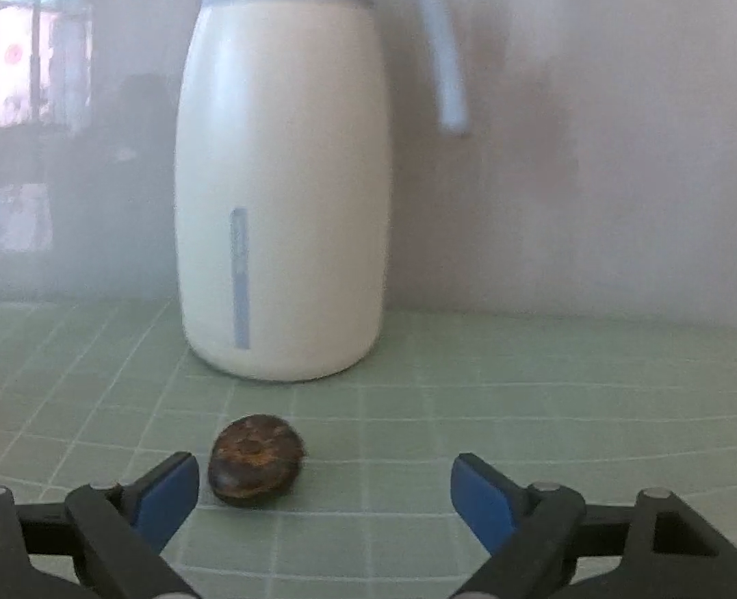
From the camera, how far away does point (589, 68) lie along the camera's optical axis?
334mm

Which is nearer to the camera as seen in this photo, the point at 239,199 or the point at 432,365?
the point at 239,199

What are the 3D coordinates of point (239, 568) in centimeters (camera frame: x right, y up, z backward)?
(-4.5, -9.6, -16.1)

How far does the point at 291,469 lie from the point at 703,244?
0.403 meters

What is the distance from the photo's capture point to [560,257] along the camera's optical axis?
0.386 meters

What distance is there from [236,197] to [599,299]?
307 millimetres

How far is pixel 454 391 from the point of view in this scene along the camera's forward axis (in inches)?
11.07

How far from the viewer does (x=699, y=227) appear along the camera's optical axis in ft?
1.241

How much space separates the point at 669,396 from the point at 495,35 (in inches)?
10.78

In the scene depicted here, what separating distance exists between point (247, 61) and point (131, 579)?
22.9 centimetres

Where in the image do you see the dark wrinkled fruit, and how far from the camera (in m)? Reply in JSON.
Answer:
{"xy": [257, 455], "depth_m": 0.186}

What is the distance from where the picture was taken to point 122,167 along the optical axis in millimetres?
350

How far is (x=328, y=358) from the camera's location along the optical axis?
0.910ft

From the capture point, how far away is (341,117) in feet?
0.780

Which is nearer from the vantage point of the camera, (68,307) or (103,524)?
(103,524)

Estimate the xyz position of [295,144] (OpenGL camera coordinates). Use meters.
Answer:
(-0.034, 0.074, -0.234)

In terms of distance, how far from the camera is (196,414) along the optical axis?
0.245 m
